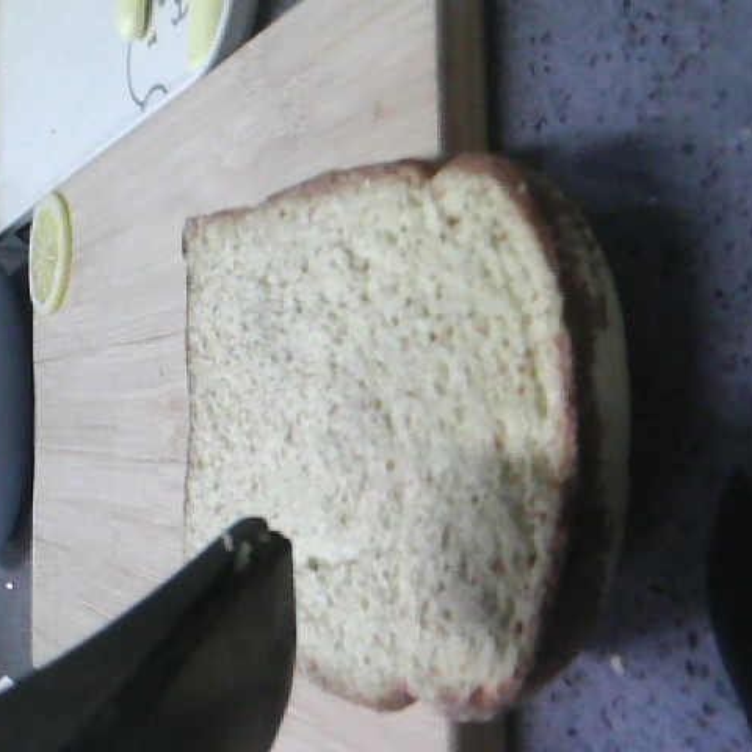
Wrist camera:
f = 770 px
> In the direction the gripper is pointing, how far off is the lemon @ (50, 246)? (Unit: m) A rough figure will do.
The approach depth from the fingertips to the lemon @ (50, 246) is about 0.27 meters.
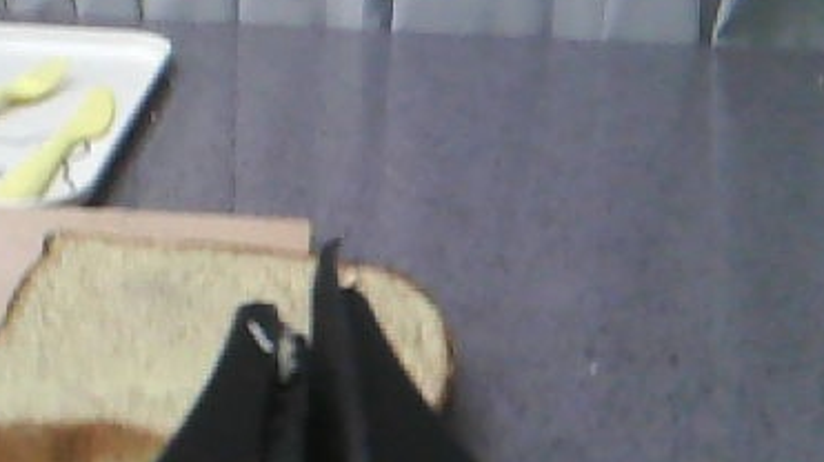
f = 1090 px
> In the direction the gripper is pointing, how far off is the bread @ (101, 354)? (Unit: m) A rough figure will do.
The approach depth from the fingertips to the bread @ (101, 354) is about 0.18 meters.
